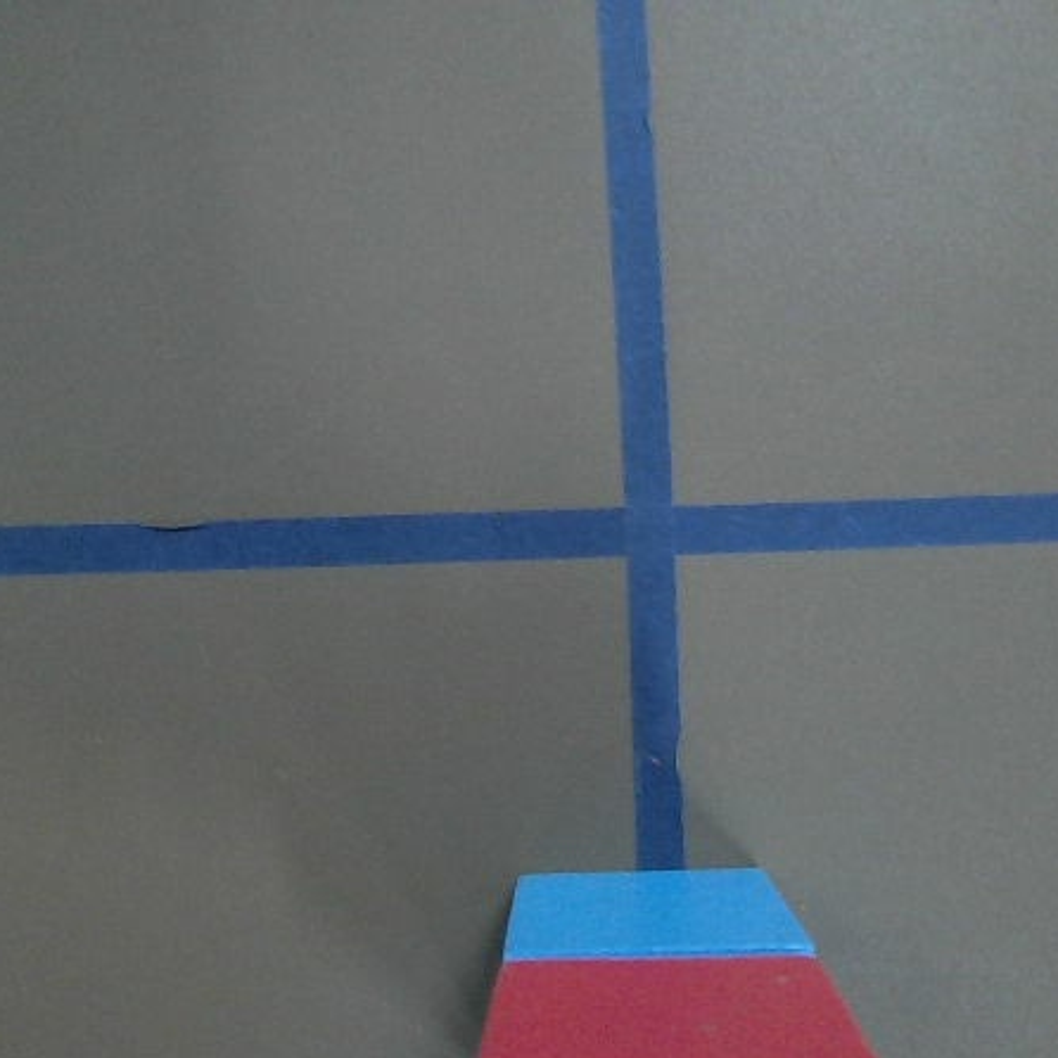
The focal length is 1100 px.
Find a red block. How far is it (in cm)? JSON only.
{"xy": [715, 1044], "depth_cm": 14.5}
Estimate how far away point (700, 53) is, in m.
0.226
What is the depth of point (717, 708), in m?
0.225
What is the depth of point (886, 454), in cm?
22.6
